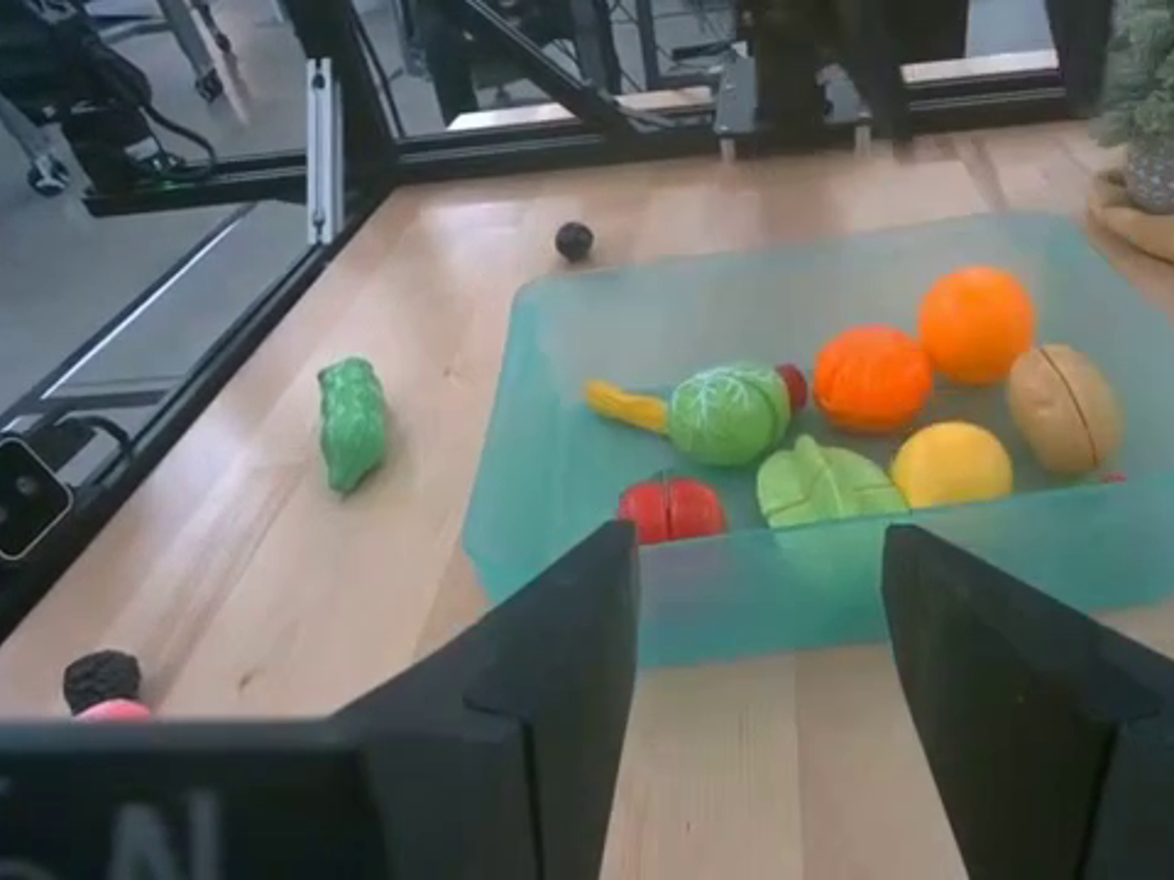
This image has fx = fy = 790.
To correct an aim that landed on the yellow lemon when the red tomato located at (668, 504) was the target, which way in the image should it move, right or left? left
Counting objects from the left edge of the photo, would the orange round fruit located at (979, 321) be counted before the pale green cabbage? no
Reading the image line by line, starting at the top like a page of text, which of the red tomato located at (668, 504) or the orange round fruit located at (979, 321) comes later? the red tomato
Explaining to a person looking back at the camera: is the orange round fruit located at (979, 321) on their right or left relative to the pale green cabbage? left
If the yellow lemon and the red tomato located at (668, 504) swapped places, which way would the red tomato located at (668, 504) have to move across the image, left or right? right
